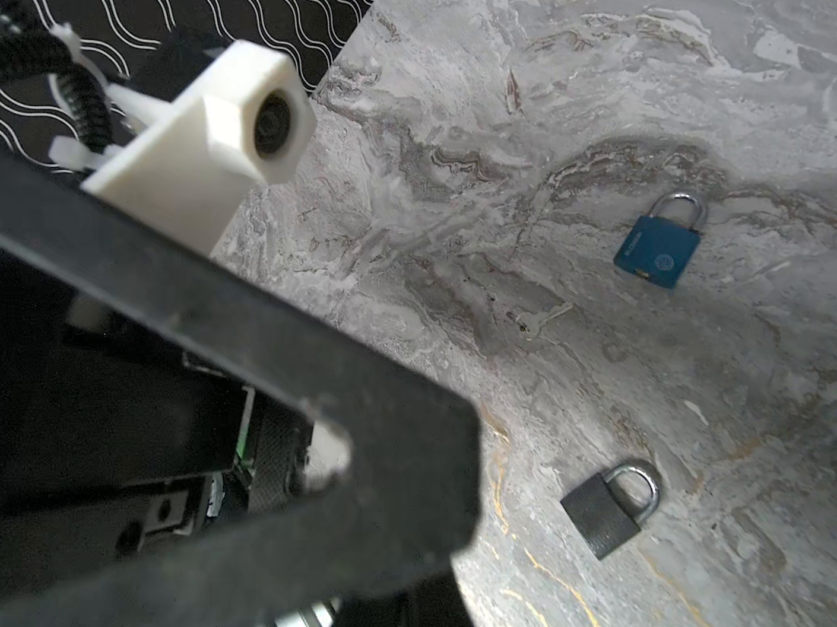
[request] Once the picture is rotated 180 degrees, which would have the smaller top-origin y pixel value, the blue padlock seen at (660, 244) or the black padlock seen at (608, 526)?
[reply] The black padlock
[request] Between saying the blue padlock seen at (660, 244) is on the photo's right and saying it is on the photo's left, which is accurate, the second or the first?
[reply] The first
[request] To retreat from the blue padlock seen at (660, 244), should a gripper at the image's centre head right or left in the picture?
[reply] Left
